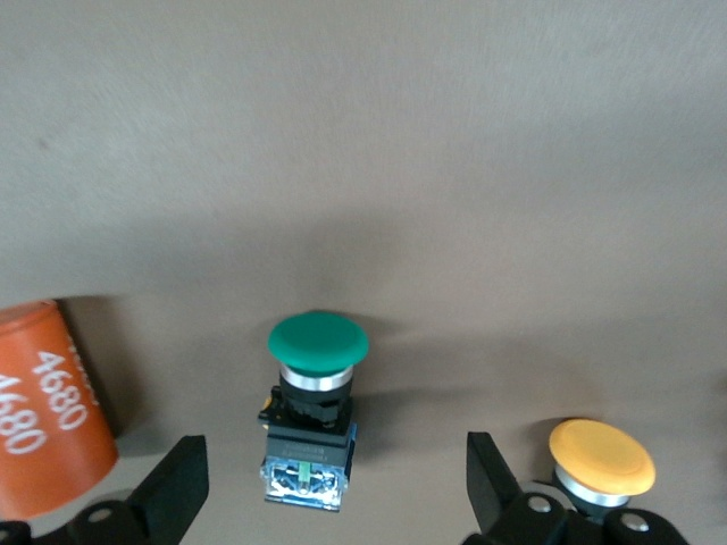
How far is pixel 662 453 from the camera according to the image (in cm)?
19.6

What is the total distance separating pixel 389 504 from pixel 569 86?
19.8 cm

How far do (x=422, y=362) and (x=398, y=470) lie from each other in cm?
5.8

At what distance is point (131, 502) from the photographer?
0.367ft

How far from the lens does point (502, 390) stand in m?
0.192

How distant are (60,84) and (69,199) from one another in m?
0.044

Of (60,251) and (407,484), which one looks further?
(407,484)

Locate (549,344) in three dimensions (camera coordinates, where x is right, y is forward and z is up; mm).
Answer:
(77, 185, -28)

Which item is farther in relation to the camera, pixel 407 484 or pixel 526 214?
pixel 407 484

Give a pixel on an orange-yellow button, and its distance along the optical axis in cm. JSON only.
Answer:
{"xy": [600, 459], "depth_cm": 17.1}

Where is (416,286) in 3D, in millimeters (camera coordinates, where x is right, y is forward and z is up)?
(20, 181, -4)

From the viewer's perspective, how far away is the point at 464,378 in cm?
19.2

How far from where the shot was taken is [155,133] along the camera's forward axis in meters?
0.171

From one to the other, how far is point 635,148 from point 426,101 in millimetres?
79

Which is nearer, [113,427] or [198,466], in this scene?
[198,466]

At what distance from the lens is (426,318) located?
185 millimetres

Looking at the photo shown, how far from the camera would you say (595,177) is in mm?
164

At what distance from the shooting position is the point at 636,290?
0.574ft
